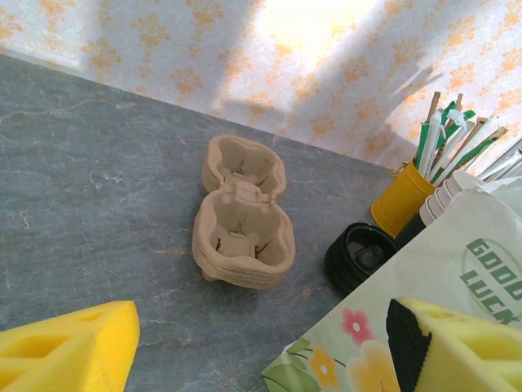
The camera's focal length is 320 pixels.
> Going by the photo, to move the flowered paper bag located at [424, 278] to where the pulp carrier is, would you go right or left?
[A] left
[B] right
A
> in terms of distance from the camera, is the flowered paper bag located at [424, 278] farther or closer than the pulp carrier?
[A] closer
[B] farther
A
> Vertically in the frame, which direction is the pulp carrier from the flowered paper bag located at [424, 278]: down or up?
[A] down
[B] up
B
